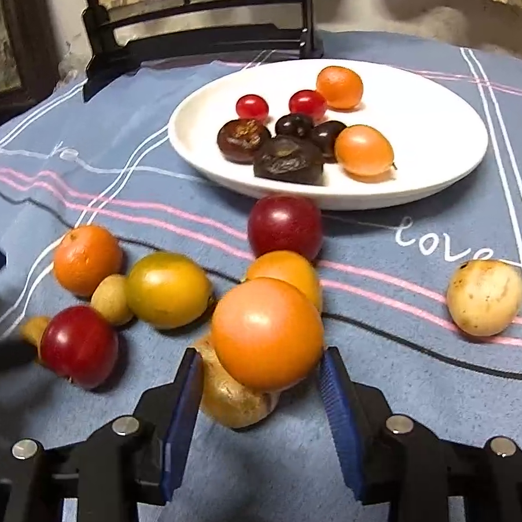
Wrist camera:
Which direction word would guide someone correctly about where the orange near [267, 330] is relative to the pale yellow fruit near [486, 290], left or right?
left
If the image were rotated 180 degrees in its own plane, which side of the pale yellow fruit near [486, 290] would the orange near [267, 330] be on, left or right?
right
